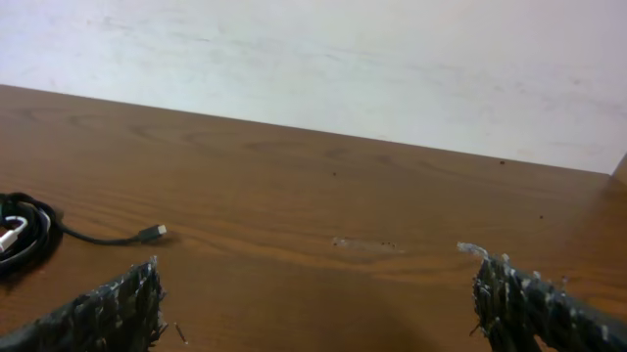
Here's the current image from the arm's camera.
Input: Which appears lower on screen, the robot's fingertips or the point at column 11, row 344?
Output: the point at column 11, row 344
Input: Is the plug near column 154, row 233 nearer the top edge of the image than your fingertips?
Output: yes
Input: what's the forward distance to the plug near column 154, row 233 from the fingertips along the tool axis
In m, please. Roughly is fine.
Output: 0.19
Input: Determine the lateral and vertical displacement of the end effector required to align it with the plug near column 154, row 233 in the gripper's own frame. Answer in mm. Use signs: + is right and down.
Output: (-158, 114)
